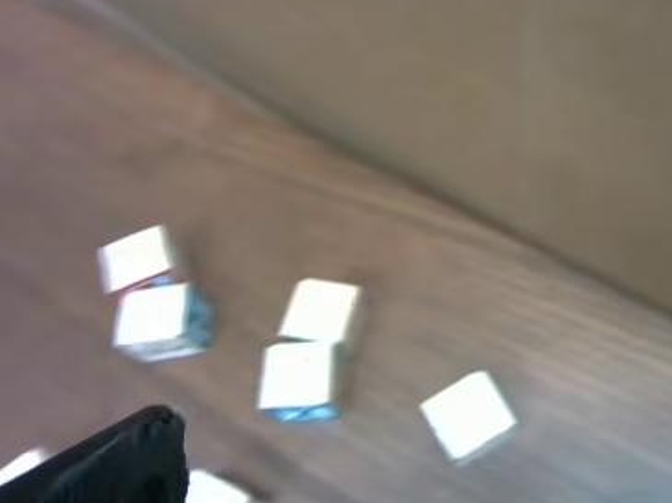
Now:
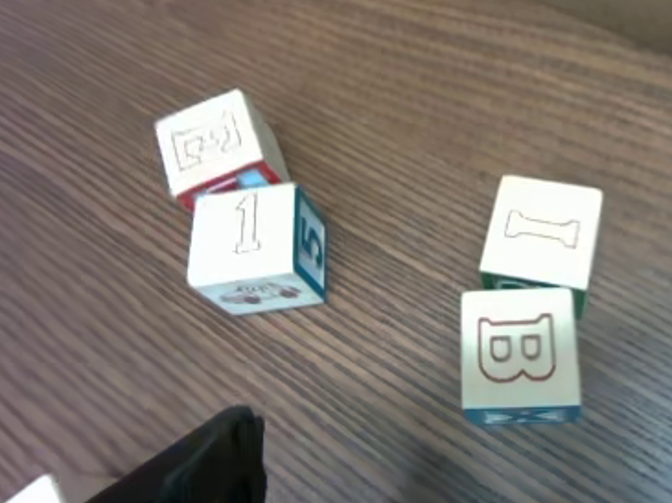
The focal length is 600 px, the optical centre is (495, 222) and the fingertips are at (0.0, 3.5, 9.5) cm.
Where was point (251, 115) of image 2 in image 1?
[165, 241]
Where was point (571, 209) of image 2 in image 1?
[337, 299]
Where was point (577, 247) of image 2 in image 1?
[338, 320]
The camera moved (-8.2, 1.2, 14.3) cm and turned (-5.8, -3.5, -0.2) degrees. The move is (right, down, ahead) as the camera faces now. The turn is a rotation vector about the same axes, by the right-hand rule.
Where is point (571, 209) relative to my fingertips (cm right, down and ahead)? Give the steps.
Same point in image 1: (337, 299)
Lens distortion: small
Without the rotation = (337, 299) rotated by (5.8, 3.5, 0.2) degrees = (377, 237)
Disparity in x = 377 - 571 = -194 px
Pixels from centre = 377 - 495 = -118 px
Depth = (focal length * move right - pixels from centre * move ahead) / disparity = (600 * (-8.2) - (-118) * 14.3) / (-194) = (-4920 - (-1687.4)) / (-194) = -3232.6 / (-194) = 16.7 cm
Right of the camera = (x - centre x) * depth / focal length = (571 - 495) * 16.7 / 600 = 2.1 cm
Down from the camera = (y - centre y) * depth / focal length = (209 - 222) * 16.7 / 600 = -0.4 cm
From the fingertips = (right, down, depth) - fingertips = (2.1, -0.4, 16.7) - (0.0, 3.5, 9.5) = (2.1, -3.9, 7.2) cm
Between the fingers? no
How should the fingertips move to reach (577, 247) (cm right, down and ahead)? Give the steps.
Same point in image 1: (338, 320)
Lens distortion: small
Without the rotation = (338, 320) rotated by (5.8, 3.5, 0.2) degrees = (378, 257)
Disparity in x = 378 - 577 = -199 px
Pixels from centre = 378 - 495 = -117 px
Depth = (focal length * move right - pixels from centre * move ahead) / disparity = (600 * (-8.2) - (-117) * 14.3) / (-199) = (-4920 - (-1673.1)) / (-199) = -3246.9 / (-199) = 16.3 cm
Right of the camera = (x - centre x) * depth / focal length = (577 - 495) * 16.3 / 600 = 2.2 cm
Down from the camera = (y - centre y) * depth / focal length = (247 - 222) * 16.3 / 600 = 0.7 cm
From the fingertips = (right, down, depth) - fingertips = (2.2, 0.7, 16.3) - (0.0, 3.5, 9.5) = (2.2, -2.8, 6.8) cm
Between the fingers? no
